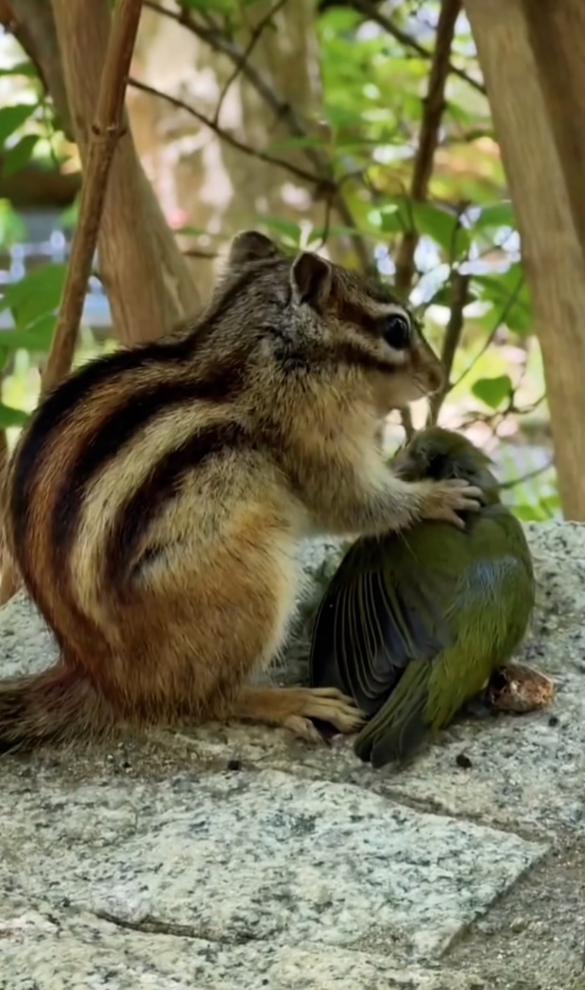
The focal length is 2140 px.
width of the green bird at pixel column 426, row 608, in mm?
About 54 millimetres

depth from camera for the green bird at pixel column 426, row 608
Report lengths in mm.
About 584 millimetres

